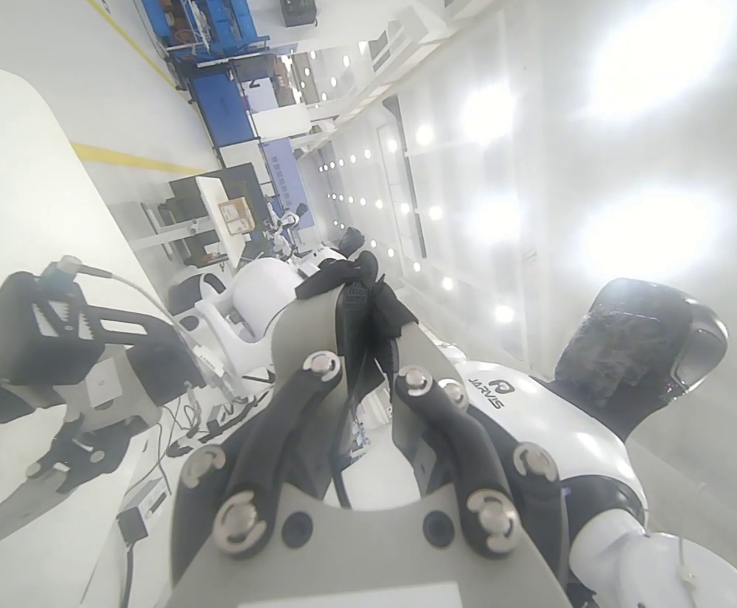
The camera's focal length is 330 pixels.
**Question:** The surface at (2, 472) nearer to the lens than the surface at (693, 583)? (Y/N)
**Answer:** N

**Question:** camera to the surface at (217, 373) distance pls
(Unit: inches) Roughly is fine. Just the number.
**Answer:** 11

**Question:** Where along the depth axis is the surface at (651, 199), counting from the camera? (Unit: inches) Roughly is fine. Just the number.
**Answer:** 111

**Question:** Give me the depth of the surface at (562, 106). (Unit: inches) Roughly is fine. Just the number.
**Answer:** 130

